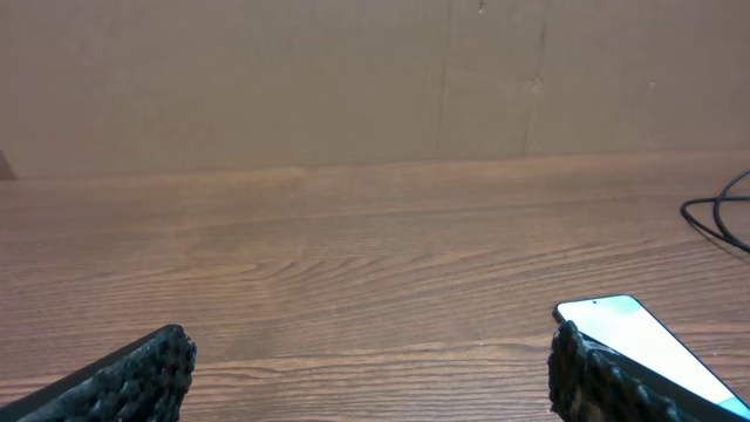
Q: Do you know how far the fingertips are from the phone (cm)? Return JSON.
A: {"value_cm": 30.3}
